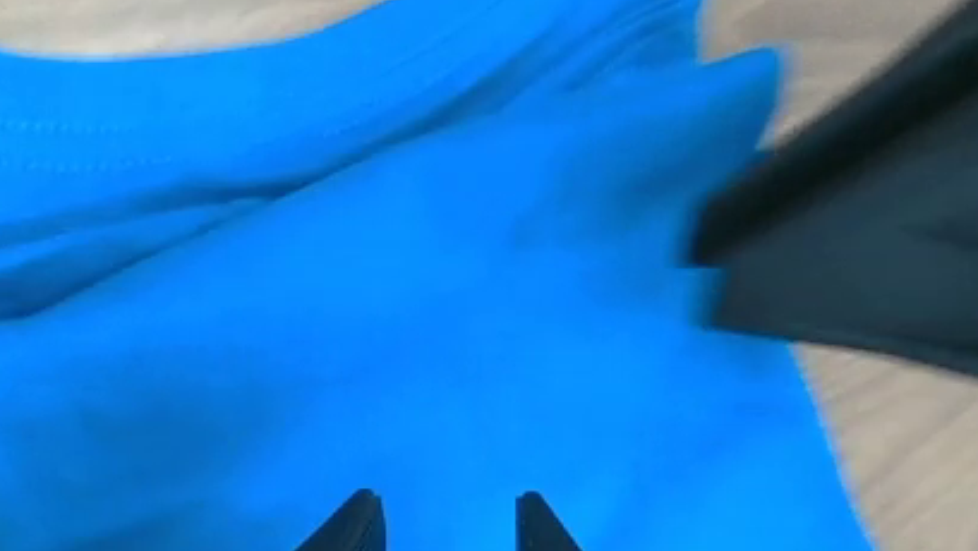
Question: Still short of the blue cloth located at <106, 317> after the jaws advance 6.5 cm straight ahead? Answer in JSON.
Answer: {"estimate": false}

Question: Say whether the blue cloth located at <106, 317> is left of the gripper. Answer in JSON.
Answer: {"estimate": true}

